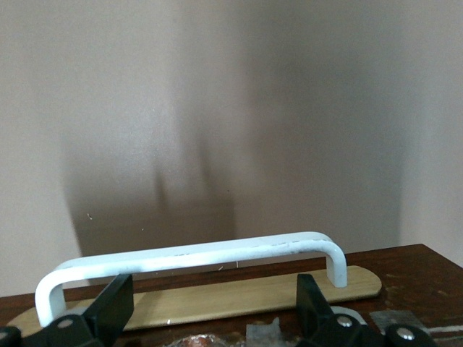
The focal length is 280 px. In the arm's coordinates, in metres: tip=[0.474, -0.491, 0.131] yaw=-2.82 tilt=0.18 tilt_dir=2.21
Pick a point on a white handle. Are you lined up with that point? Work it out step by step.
White handle: pixel (51, 303)
Going straight down, the gripper lands at: (216, 201)
Gap right in the image ≈ -0.085 m
Gap up in the image ≈ 0.003 m
Image right, in the arm's axes = (cos(yaw), sin(yaw)) = (cos(-2.82), sin(-2.82)) = (-0.949, -0.316)
Image up, in the arm's axes = (-sin(yaw), cos(yaw)) = (0.316, -0.949)
Move = gap right · image right + gap up · image up = -0.085 · (-0.949, -0.316) + 0.003 · (0.316, -0.949) = (0.082, 0.024) m
New position = tip + move = (0.474, -0.491) + (0.082, 0.024) = (0.556, -0.467) m
Length of the move = √(0.082² + 0.024²) = 0.085 m
Lined up (within 0.02 m)? 0.085 ≥ 0.02, so no
